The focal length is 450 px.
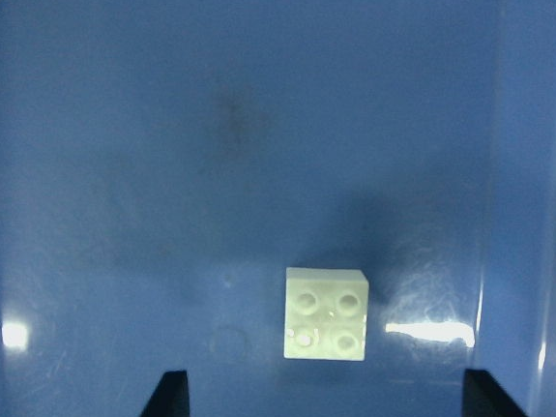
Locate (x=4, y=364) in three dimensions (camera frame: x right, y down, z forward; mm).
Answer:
(-137, 78, 228)

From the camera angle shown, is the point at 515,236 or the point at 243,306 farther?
the point at 243,306

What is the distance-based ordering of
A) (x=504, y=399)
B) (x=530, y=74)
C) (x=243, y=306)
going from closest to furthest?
(x=504, y=399) < (x=530, y=74) < (x=243, y=306)

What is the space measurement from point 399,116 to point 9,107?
0.188 metres

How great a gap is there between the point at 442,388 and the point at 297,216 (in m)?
0.122

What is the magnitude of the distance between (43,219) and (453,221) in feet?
0.675

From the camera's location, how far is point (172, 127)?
0.220 meters

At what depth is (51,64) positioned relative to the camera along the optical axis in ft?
0.718

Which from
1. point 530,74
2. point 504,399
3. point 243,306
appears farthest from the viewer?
point 243,306

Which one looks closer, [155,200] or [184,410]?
[184,410]

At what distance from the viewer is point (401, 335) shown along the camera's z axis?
23.2 centimetres

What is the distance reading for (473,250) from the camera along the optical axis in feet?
0.734

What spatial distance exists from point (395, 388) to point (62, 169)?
0.206 meters

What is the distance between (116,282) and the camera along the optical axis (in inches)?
9.12

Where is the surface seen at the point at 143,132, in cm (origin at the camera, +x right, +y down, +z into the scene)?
(-6.5, -3.7, 22.1)

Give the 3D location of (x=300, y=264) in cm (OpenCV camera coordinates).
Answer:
(1.1, 2.9, 22.8)

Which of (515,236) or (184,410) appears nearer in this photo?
(184,410)

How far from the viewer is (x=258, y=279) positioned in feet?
0.755

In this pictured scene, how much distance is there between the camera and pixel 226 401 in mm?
241

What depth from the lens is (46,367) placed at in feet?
0.783

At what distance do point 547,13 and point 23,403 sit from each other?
0.319 m

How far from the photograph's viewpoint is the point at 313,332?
0.197 m

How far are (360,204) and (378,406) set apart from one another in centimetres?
11.1
